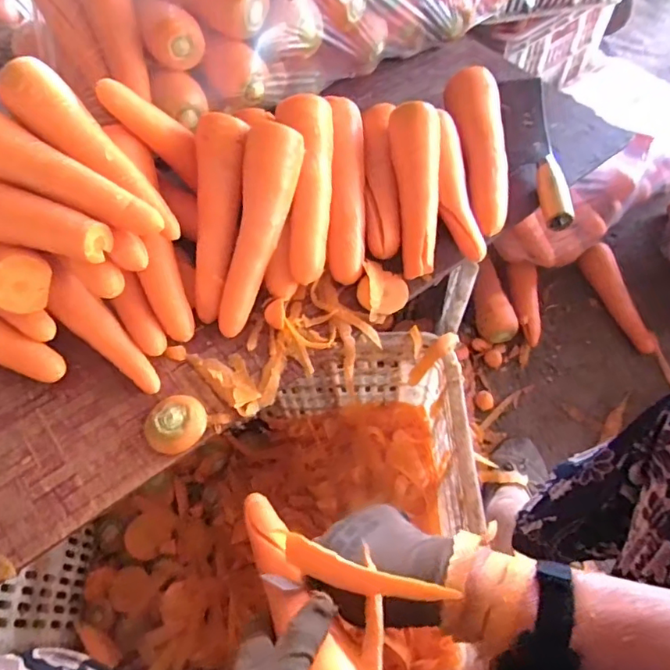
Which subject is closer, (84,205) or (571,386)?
(84,205)

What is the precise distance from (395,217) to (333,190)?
0.072m

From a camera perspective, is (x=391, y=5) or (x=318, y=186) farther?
(x=391, y=5)

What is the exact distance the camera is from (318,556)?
402mm

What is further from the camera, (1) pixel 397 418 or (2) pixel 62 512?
(1) pixel 397 418

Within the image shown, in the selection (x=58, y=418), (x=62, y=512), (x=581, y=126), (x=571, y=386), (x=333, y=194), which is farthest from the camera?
(x=571, y=386)

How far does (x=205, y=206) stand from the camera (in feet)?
1.713

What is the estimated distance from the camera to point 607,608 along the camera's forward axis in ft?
1.066

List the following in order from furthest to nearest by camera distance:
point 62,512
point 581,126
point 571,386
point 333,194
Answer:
point 571,386, point 581,126, point 333,194, point 62,512

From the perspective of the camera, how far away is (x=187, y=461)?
78.5 cm

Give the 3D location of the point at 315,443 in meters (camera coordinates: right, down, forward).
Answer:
(-0.028, 0.151, 0.729)

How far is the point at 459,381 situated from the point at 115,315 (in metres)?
0.353

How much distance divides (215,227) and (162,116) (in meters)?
0.119

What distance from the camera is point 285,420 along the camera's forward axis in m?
0.773

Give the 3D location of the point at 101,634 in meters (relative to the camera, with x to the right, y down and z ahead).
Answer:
(-0.304, 0.389, 0.684)

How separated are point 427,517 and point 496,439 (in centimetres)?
23.3

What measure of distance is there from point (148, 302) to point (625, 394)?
742 millimetres

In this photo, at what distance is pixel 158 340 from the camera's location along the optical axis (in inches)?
20.17

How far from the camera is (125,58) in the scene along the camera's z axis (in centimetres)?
53.3

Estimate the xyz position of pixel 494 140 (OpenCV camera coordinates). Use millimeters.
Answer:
(185, -224, 608)

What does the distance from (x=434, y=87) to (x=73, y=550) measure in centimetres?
79.3

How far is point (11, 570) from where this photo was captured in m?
0.422

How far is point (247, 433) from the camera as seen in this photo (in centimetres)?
80.3
